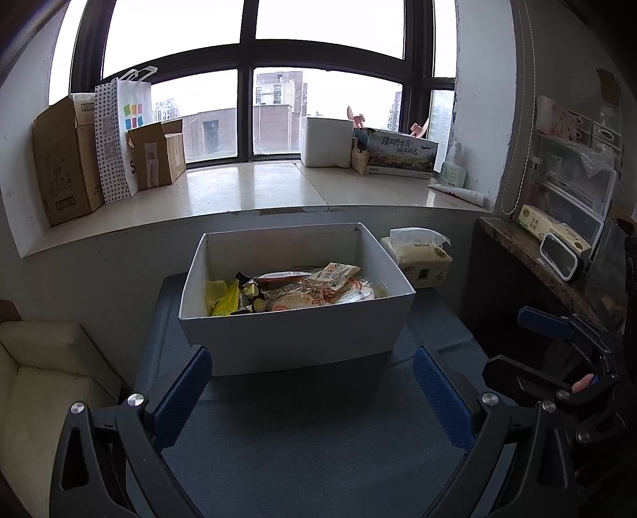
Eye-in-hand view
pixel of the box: (294, 331)
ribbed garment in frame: False.
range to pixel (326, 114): 33.9 inches.
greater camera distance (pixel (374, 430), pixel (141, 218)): Pixel (141, 218).
